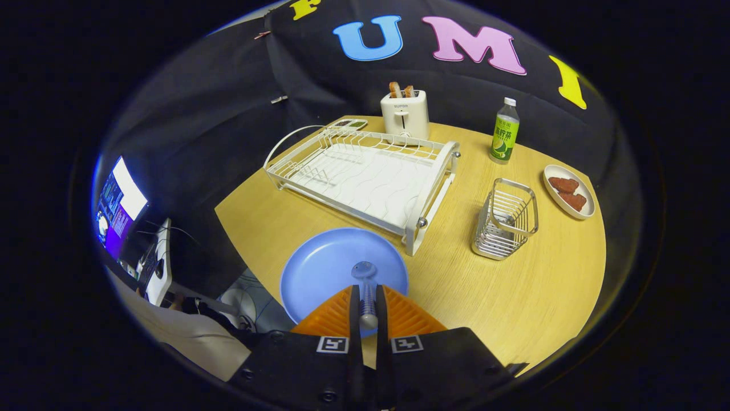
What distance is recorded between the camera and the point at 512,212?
0.857ft

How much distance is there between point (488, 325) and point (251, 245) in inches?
18.85

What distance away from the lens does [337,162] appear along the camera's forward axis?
47.8 cm

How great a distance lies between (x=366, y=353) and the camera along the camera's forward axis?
182mm

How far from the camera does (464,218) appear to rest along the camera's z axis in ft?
1.016

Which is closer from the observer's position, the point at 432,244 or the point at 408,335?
the point at 408,335

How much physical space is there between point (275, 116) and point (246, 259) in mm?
954

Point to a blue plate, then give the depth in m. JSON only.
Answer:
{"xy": [325, 268], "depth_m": 0.280}

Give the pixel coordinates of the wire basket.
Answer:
(506, 226)

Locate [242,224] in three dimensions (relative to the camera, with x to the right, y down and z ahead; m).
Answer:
(-0.333, 0.034, 0.405)

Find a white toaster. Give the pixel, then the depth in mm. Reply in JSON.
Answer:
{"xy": [405, 115], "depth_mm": 393}

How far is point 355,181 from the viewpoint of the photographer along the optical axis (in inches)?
16.19

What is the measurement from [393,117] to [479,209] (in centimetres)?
33.2

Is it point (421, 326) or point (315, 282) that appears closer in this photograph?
point (421, 326)

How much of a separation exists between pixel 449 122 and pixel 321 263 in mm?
713

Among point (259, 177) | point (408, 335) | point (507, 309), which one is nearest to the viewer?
point (408, 335)

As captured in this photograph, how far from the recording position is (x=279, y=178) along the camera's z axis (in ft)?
1.339

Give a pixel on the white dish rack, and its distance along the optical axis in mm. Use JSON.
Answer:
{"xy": [365, 177], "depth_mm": 416}

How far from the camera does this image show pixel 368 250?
289mm

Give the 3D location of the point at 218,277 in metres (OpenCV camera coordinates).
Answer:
(-1.112, 0.541, 0.939)

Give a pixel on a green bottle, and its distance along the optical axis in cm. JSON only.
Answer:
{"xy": [505, 133], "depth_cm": 32.2}

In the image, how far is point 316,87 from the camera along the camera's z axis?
733 mm

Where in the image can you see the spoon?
[365, 285]
